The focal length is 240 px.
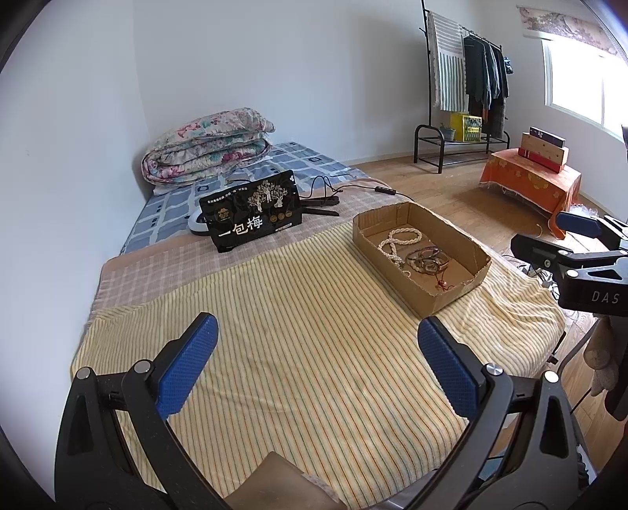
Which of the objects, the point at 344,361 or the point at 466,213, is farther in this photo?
the point at 466,213

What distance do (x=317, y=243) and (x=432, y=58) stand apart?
2.001 meters

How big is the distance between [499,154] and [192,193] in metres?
2.006

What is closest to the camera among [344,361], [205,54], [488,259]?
[344,361]

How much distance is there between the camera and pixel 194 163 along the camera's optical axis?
108.7 centimetres

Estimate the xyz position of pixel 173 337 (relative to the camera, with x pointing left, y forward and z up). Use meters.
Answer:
(0.253, 0.358, -0.160)

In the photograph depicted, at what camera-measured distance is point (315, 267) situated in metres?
0.481

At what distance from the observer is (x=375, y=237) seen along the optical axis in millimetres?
536

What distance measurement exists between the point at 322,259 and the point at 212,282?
23.7 cm

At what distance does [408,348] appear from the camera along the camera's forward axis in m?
0.313

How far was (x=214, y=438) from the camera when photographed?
0.222 metres

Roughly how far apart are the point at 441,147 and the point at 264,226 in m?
1.751

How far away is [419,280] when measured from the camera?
0.413 m

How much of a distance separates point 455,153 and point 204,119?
2484 mm

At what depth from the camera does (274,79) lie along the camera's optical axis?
1.403 m

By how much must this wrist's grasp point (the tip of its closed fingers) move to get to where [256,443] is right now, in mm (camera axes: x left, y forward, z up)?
(73, 91, -207)

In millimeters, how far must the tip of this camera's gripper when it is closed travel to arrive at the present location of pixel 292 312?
275

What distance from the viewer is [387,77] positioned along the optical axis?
1.670m

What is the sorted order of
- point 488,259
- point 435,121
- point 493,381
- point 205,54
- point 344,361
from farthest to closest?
point 435,121 > point 205,54 > point 488,259 > point 344,361 > point 493,381

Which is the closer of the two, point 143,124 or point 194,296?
point 194,296

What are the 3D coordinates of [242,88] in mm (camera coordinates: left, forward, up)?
(500, 1352, 1106)

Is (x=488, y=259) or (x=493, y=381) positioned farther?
(x=488, y=259)

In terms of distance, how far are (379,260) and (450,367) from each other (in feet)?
1.174

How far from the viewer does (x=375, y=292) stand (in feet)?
1.349

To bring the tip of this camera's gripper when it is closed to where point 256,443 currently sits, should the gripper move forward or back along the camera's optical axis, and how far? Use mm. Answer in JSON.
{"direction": "forward", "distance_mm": 91}

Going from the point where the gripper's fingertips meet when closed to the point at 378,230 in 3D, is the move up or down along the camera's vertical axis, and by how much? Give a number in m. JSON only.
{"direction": "up", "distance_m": 0.076}

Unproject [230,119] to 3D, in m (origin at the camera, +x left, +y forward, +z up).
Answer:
(0.430, 1.053, 0.655)
